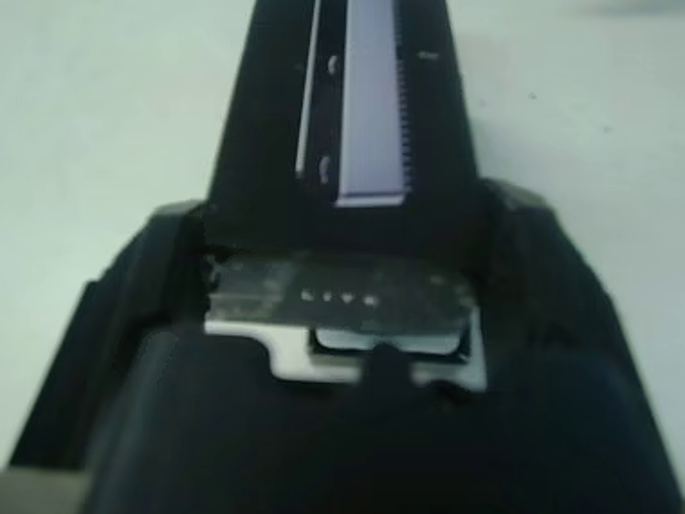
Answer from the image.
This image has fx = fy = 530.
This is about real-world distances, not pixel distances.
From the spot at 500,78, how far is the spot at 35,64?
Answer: 8 inches.
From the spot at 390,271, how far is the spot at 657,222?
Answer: 6 inches.
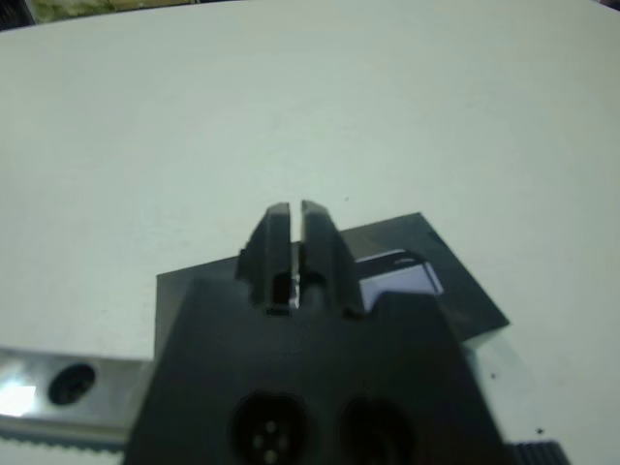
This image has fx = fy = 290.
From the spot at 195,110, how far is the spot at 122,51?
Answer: 7 inches.
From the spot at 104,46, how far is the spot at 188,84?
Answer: 6 inches.
